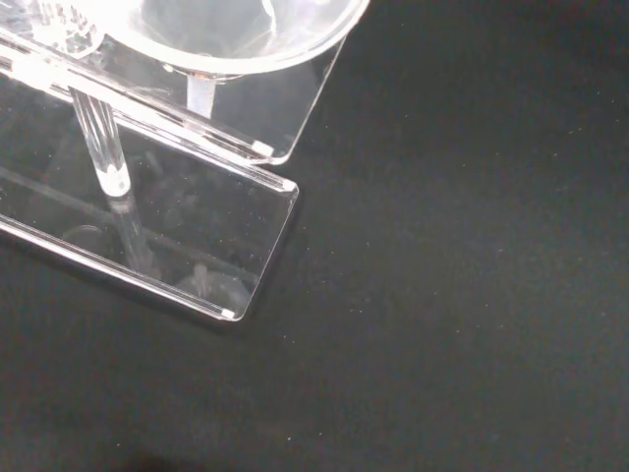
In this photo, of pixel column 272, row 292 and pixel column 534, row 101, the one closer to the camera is pixel column 272, row 292.
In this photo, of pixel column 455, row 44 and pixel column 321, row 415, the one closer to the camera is pixel column 321, row 415.
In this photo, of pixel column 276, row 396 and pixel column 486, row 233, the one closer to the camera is pixel column 276, row 396.
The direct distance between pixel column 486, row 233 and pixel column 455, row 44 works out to 15 centimetres.
